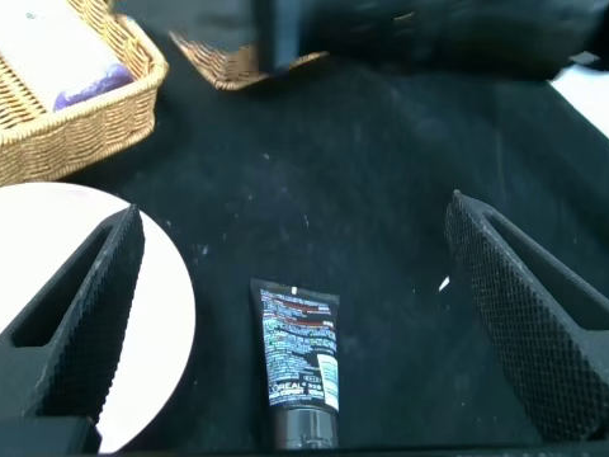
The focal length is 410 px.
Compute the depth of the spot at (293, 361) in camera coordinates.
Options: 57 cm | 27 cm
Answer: 27 cm
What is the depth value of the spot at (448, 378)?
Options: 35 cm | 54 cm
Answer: 35 cm
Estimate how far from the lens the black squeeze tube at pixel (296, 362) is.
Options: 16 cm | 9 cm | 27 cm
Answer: 27 cm
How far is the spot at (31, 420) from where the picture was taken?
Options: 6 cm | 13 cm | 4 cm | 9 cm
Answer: 6 cm
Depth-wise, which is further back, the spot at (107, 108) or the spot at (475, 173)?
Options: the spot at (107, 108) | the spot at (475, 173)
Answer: the spot at (475, 173)
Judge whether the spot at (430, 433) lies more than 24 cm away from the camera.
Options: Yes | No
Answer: Yes
